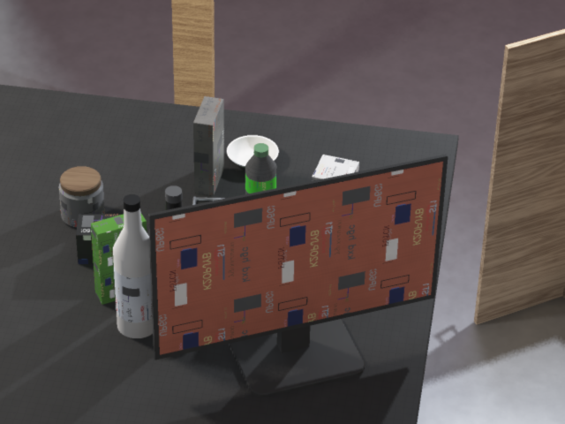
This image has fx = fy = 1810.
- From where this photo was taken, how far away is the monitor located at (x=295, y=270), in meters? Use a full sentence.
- Looking through the camera, the monitor located at (x=295, y=270) is about 3.19 m away.
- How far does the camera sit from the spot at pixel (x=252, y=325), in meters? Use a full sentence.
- In this image, the depth of the spot at pixel (x=252, y=325) is roughly 3.24 m.
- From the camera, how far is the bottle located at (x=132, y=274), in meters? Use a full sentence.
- The camera sees the bottle located at (x=132, y=274) at a depth of 3.26 m.
